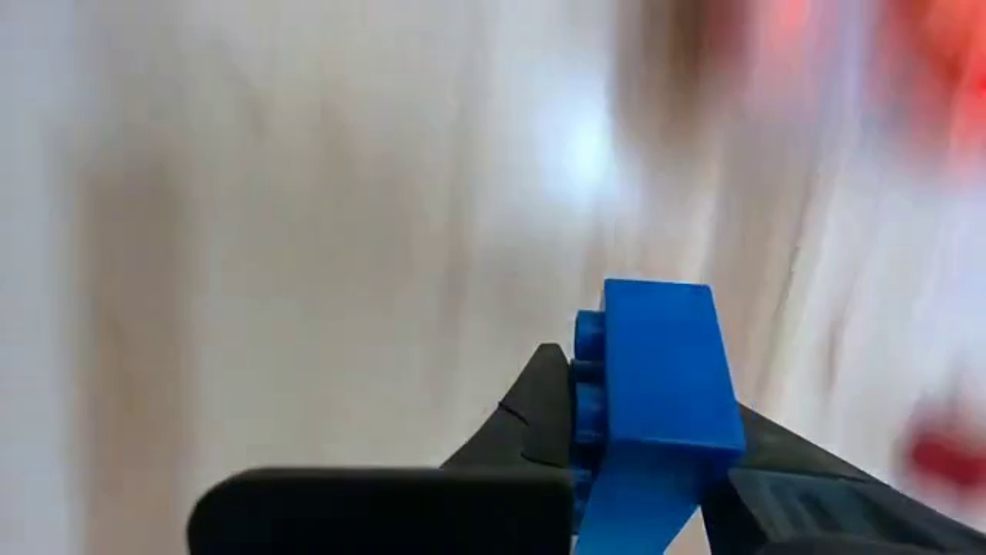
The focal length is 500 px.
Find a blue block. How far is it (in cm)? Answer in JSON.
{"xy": [663, 384], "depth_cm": 7.5}
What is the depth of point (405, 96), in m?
0.16
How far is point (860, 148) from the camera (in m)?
0.17
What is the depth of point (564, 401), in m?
0.08
